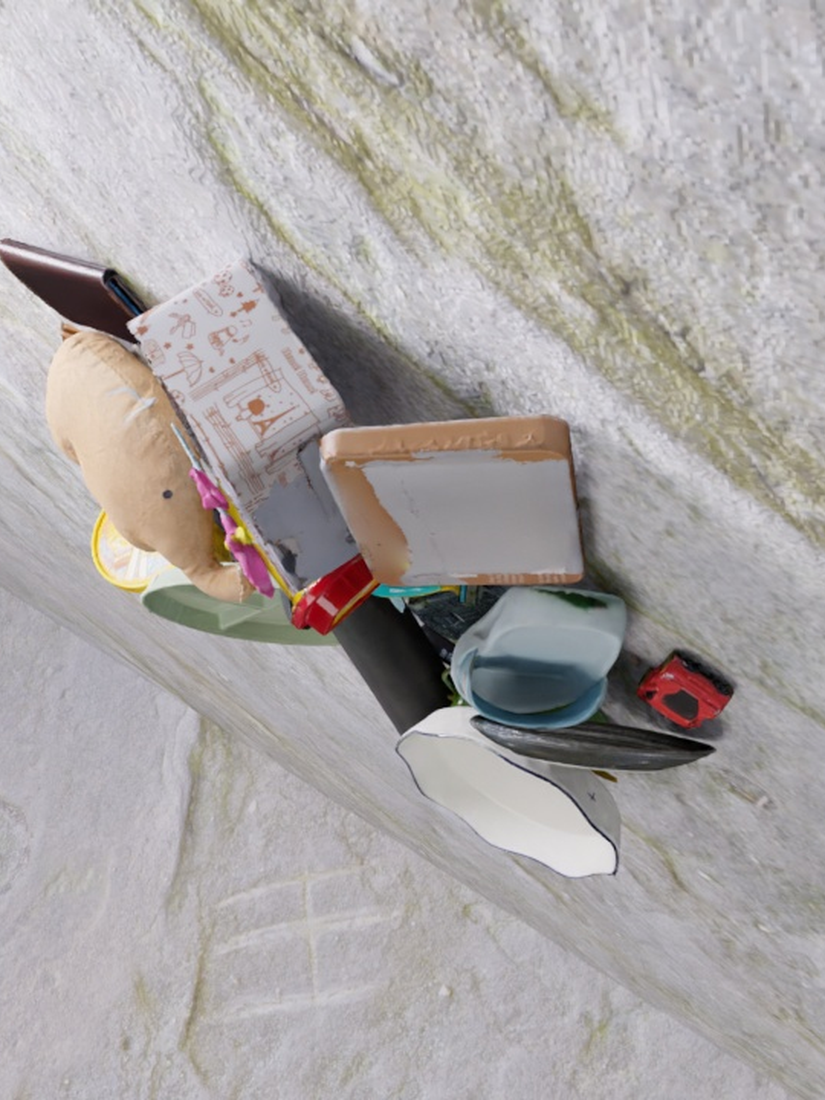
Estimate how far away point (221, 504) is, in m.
0.85
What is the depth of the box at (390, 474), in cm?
80.9
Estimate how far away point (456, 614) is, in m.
1.02
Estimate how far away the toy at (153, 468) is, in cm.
97.3
